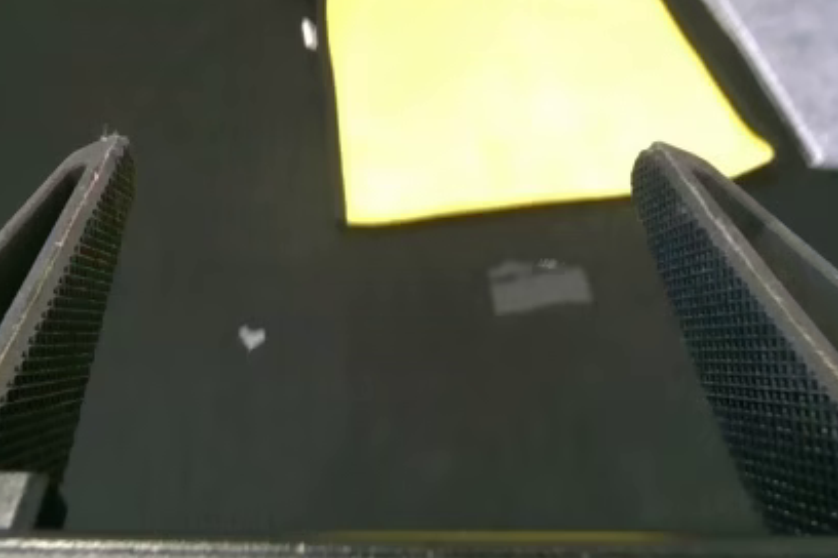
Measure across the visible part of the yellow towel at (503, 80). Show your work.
Physical span ≈ 28.1 cm
Opposite edges: (338, 110), (690, 48)
Apparent span = √((690 - 338)² + (110 - 48)²) = 357 px
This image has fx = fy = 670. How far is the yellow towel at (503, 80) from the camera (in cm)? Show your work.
Depth = focal length · physical span / apparent span = 670 · 28.1 / 357 = 52.7 cm
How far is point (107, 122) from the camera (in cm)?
52.7
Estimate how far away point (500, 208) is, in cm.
44.2
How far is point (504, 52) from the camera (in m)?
0.527
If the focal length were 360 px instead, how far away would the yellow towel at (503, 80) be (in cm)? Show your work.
Depth = focal length · physical span / apparent span = 360 · 28.1 / 357 = 28.3 cm
